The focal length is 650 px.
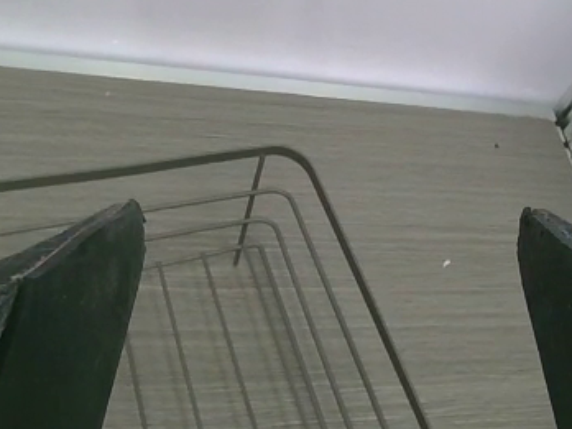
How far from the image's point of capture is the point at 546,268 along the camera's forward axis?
5.03 inches

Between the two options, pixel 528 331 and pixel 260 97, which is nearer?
pixel 528 331

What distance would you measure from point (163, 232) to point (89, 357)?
1.195ft

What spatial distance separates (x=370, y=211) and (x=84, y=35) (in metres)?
0.294

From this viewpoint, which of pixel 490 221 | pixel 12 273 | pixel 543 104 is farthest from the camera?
pixel 543 104

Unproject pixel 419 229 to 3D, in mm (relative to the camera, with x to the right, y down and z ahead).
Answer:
(111, 12, 529)

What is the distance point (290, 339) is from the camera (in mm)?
455

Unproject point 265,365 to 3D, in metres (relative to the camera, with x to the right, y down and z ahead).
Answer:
(-0.013, 0.100, 0.442)

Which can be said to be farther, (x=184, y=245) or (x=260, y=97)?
(x=260, y=97)

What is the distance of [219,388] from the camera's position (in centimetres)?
42.9

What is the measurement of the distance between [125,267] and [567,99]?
631mm

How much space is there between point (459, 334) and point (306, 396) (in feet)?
0.418

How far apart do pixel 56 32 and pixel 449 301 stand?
40.2cm

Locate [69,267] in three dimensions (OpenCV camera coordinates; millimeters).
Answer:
(-37, 9, 114)

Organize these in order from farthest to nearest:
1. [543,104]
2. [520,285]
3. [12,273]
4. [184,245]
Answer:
[543,104]
[520,285]
[184,245]
[12,273]

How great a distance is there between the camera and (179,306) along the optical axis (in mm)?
456

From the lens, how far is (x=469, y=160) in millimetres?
583

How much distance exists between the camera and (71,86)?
0.546 meters

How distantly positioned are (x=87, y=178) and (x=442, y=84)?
39.5 centimetres

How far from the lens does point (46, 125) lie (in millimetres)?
520

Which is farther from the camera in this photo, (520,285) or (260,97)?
(260,97)

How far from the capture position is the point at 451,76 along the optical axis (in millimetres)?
633

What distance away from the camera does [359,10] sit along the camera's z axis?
1.833 feet
